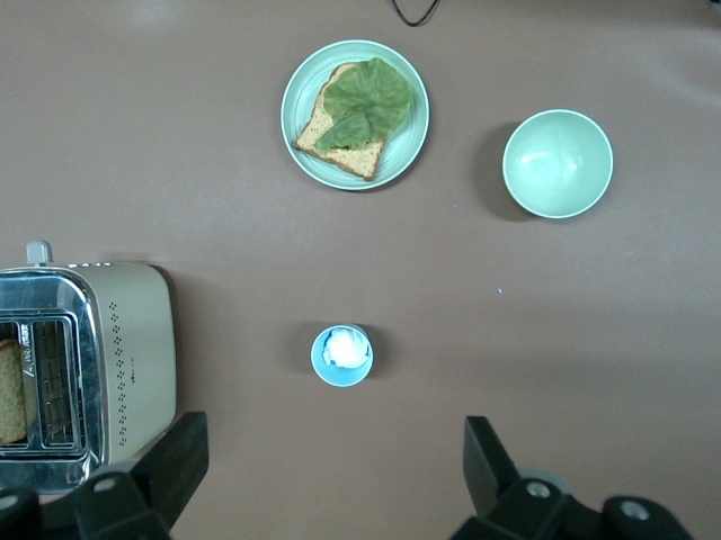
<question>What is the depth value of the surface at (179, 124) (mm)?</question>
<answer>618 mm.</answer>
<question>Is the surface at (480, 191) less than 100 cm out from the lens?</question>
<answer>Yes.</answer>
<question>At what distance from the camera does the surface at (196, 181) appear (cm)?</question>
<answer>62.1 cm.</answer>
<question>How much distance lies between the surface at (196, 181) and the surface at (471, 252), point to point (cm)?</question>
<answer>40.1 cm.</answer>
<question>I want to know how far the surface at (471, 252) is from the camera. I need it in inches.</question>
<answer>23.8 in.</answer>
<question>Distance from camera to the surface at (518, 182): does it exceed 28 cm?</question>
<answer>Yes.</answer>
